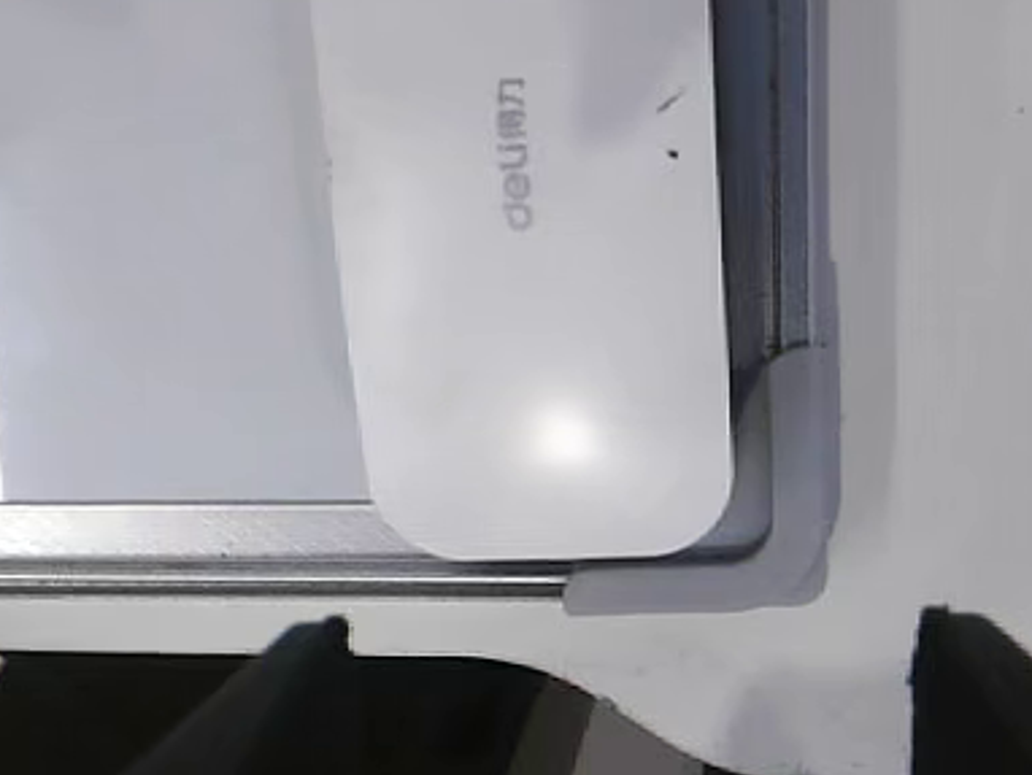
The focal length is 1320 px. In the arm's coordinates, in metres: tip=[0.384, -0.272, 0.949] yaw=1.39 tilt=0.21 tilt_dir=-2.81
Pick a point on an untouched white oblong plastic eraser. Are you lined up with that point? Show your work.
Untouched white oblong plastic eraser: at (530, 184)
Where the gripper would land: (678, 443)
Error right in the picture ≈ -0.024 m
Error up in the picture ≈ 0.040 m
Picture right, in the arm's axes = (cos(yaw), sin(yaw)) = (cos(1.39), sin(1.39)) = (0.180, 0.984)
Picture up, in the arm's axes = (-sin(yaw), cos(yaw)) = (-0.984, 0.180)
Move = error right × picture right + error up × picture up = -0.024 × (0.180, 0.984) + 0.040 × (-0.984, 0.180) = (-0.044, -0.016) m
New position = tip + move = (0.384, -0.272) + (-0.044, -0.016) = (0.340, -0.288) m
Length of the move = √((-0.044)² + (-0.016)²) = 0.047 m
Lined up (within 0.02 m)? 0.047 ≥ 0.02, so no
